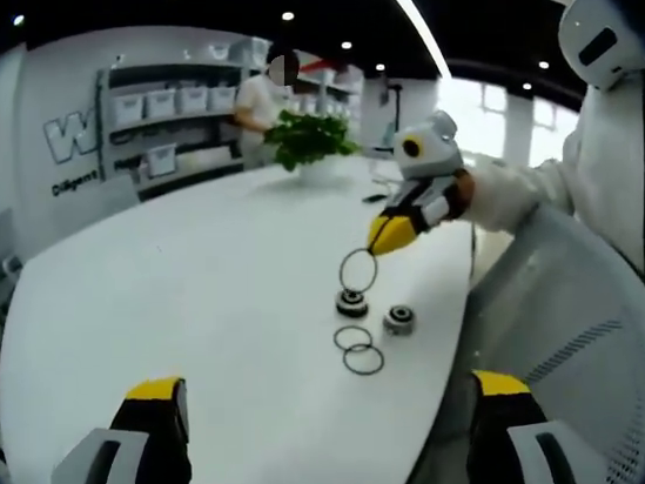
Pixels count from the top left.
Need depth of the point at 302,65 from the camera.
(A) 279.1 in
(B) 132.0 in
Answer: B
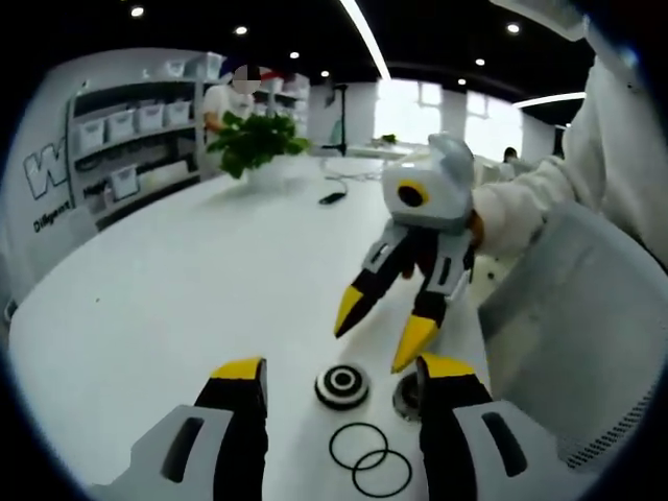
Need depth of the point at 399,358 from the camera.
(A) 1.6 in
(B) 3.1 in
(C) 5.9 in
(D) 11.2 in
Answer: C
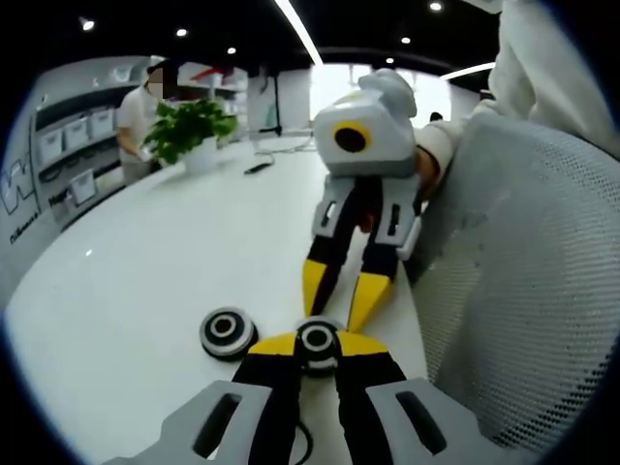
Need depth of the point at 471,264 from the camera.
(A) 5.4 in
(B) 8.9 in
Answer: A
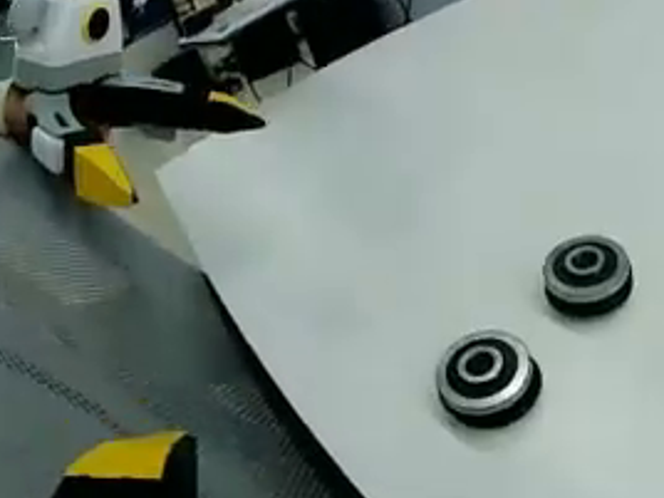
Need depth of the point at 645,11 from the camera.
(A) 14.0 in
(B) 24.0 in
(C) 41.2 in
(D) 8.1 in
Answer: B
